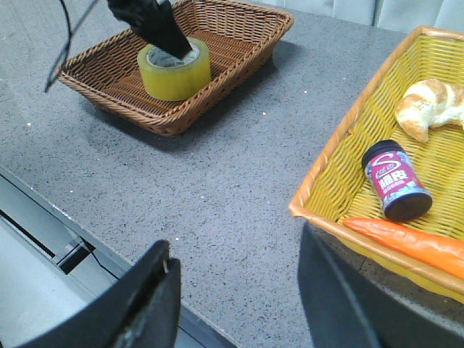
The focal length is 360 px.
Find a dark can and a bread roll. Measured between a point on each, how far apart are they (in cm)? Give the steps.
Dark can: pixel (404, 199), depth ≈ 34.8 cm
Bread roll: pixel (432, 103), depth ≈ 44.1 cm
Offset in the image plane ≈ 13.5 cm
Depth offset = 44.1 - 34.8 = 9.3 cm
Distance = sqrt(offset in the image plane^2 + depth offset^2) = sqrt(13.5^2 + 9.3^2) = 16.4 cm
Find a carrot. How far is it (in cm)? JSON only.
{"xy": [442, 253], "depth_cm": 31.5}
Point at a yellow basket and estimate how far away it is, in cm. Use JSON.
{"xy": [334, 192], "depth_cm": 37.8}
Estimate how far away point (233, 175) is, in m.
0.455
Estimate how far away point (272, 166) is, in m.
0.461
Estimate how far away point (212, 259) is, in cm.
37.3
